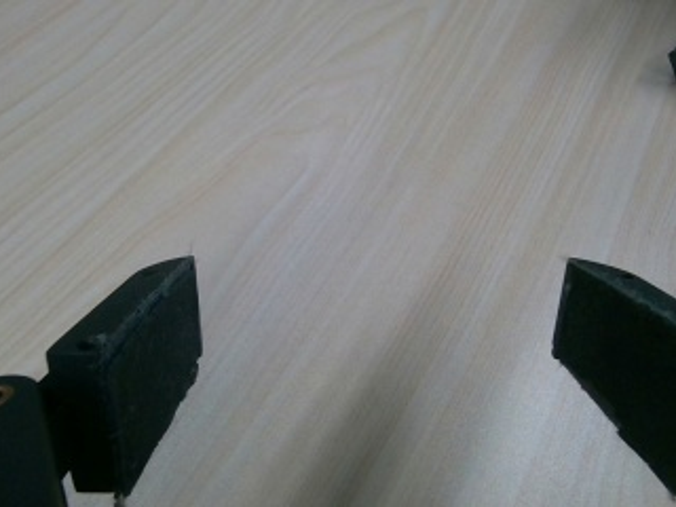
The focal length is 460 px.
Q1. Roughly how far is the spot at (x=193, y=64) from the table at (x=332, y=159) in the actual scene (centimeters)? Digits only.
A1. 9.3

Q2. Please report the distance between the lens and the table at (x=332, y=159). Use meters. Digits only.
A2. 0.199

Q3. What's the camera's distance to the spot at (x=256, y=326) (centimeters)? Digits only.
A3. 16.2

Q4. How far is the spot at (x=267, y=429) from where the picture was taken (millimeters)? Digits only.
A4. 146

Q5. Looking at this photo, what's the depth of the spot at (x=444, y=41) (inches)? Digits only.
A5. 9.4

